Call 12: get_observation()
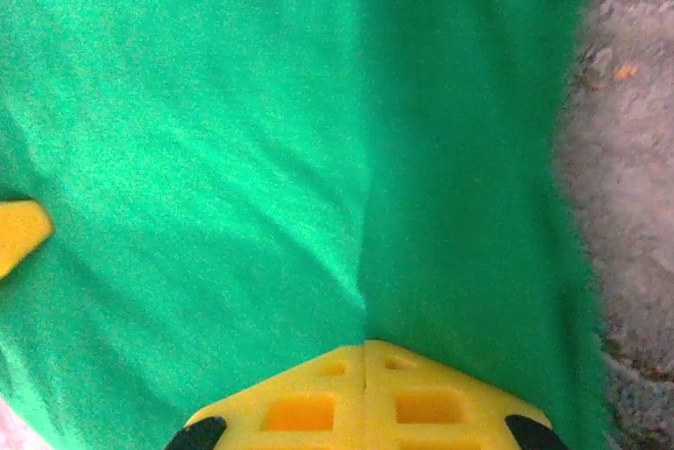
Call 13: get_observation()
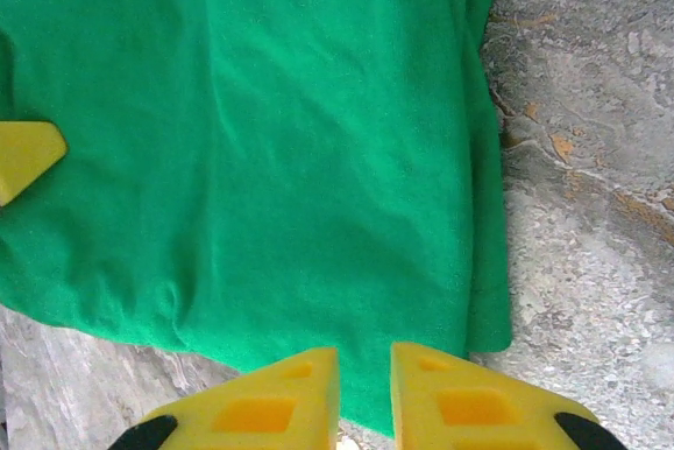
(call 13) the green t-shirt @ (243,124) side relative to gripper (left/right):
Left
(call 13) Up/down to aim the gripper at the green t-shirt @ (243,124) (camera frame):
Up
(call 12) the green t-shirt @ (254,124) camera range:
4.3in
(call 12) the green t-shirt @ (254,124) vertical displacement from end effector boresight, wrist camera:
1.6in up
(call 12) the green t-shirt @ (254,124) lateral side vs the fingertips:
Left
